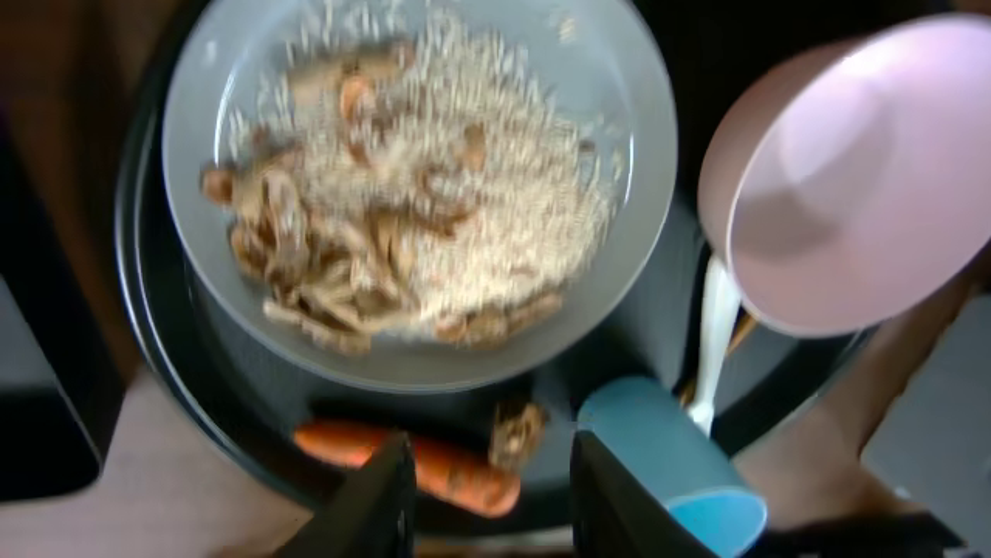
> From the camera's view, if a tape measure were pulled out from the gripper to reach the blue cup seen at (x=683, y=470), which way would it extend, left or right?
right
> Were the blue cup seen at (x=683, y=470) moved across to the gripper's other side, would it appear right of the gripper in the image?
no
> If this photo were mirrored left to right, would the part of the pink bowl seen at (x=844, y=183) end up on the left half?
yes
